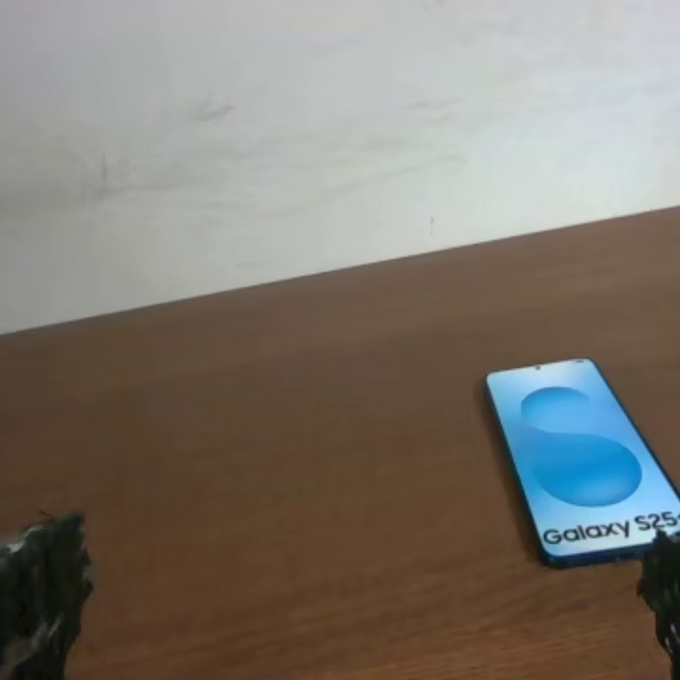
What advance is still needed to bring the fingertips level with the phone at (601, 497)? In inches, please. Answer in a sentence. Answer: In the pointing direction, the distance still to close between the jaws and the phone at (601, 497) is 6.8 inches.
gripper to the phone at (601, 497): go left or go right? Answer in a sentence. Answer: To line up with the phone at (601, 497), the gripper must shift right.
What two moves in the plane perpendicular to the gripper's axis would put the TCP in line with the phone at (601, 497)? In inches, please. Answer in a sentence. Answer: Aligning the claw with the phone at (601, 497) in the end effector's frame takes 4.5 inches right and 5.3 inches down.
